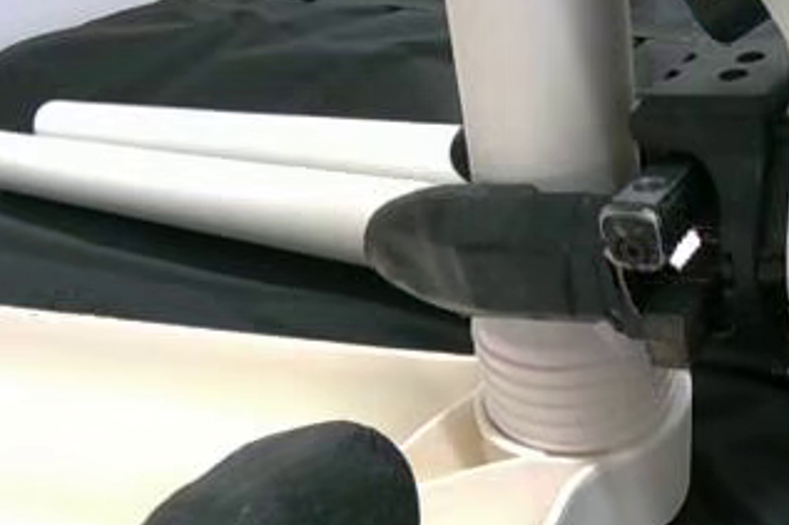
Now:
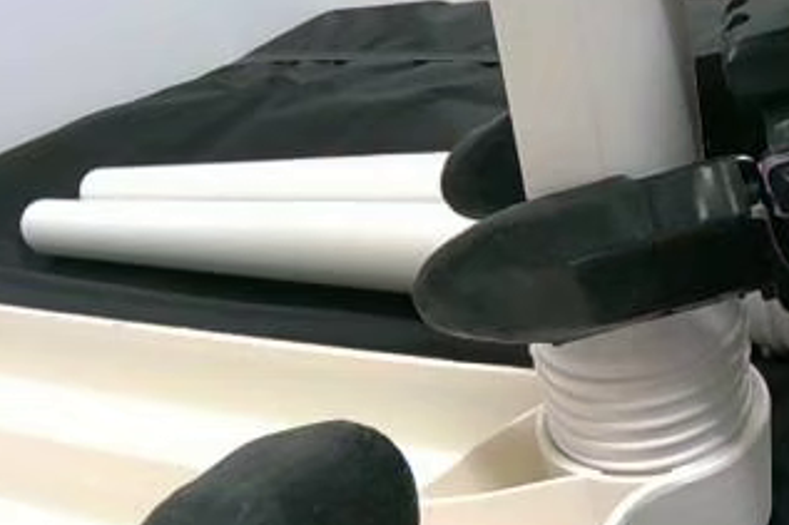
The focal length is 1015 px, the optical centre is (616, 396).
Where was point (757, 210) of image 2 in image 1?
moved
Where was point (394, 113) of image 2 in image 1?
[364, 66]
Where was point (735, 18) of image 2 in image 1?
moved
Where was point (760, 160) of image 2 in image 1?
moved
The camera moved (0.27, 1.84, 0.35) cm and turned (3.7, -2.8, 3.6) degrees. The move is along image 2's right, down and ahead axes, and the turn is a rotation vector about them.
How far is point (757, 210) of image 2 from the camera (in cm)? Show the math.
Same point in image 1: it moved, so can't triangulate
Depth by eye ≈ 16.9 cm
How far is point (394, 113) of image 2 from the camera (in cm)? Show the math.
Same point in image 1: (364, 66)
Lens distortion: small
With the camera's turn undone = (364, 66) rotated by (-3.7, 2.8, -3.6) degrees = (403, 155)
Parallax in y = 155 - 113 = 42 px
Pixels from centre = 155 - 396 = -241 px
Depth = (focal length × move down - pixels from centre × move ahead) / parallax = (1015 × 1.84 - (-241) × 0.35) / 42 = (1867.6 - (-84.35)) / 42 = 1951.95 / 42 = 46.5 cm
